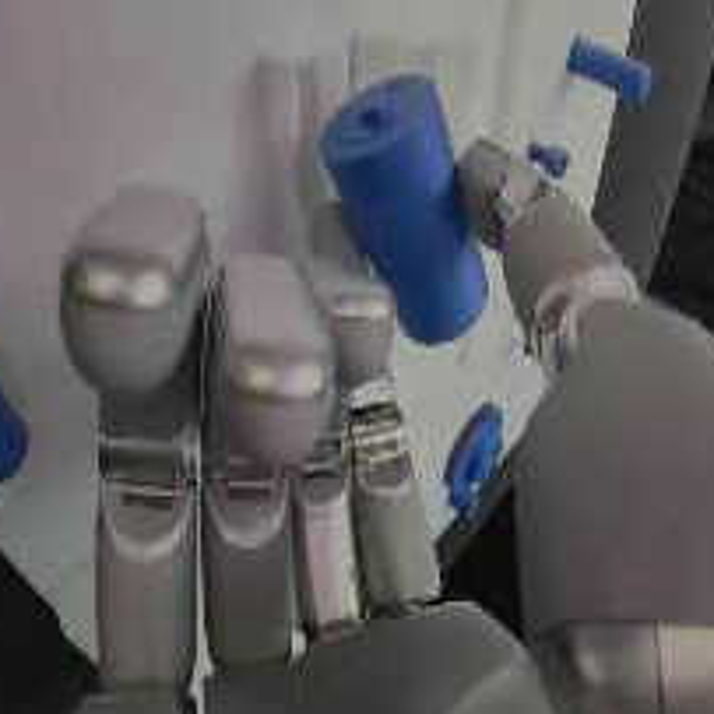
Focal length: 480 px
the tiny blue peg @ column 610, row 68 distance from viewpoint: 19 cm
the spot at pixel column 149, row 75 distance from viewpoint: 10 cm
the spot at pixel column 455, row 508 distance from viewpoint: 35 cm
the spot at pixel column 585, row 170 distance from viewpoint: 29 cm
the spot at pixel column 36, row 223 distance from viewpoint: 10 cm
the spot at pixel column 328, row 107 distance from viewpoint: 14 cm
the spot at pixel column 149, row 75–the spot at pixel column 659, row 8 distance: 37 cm
